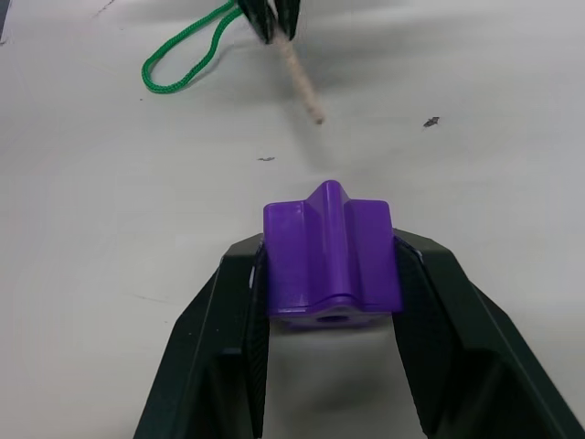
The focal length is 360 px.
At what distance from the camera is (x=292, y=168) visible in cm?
11.9

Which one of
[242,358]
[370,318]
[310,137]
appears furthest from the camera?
[310,137]

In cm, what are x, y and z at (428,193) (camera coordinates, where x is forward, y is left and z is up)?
(11.2, -4.3, 0.7)

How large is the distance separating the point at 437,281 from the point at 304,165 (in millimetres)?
64

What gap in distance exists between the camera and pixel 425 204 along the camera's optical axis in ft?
0.36

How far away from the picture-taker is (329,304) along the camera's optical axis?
0.07 metres

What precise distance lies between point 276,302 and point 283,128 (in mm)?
69

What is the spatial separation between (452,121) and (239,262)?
9.4cm

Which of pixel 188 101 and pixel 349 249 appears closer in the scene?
pixel 349 249

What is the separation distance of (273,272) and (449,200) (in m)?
0.06

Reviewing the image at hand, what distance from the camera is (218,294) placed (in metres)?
0.07

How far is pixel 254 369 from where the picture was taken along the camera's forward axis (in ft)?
0.21

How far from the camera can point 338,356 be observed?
0.09 metres

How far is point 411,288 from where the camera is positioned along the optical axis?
7.4 cm

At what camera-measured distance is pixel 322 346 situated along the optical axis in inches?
3.63

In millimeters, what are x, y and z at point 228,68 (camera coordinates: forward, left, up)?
(141, 26, 58)

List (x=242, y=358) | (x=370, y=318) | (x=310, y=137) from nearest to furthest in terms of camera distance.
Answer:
(x=242, y=358)
(x=370, y=318)
(x=310, y=137)

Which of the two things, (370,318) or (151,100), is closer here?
(370,318)

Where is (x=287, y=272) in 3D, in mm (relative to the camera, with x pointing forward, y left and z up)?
(80, 1, -12)

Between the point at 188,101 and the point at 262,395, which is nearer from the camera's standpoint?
the point at 262,395

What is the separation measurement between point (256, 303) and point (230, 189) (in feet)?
0.19

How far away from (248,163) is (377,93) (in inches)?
2.11

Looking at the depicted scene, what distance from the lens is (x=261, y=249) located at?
82mm
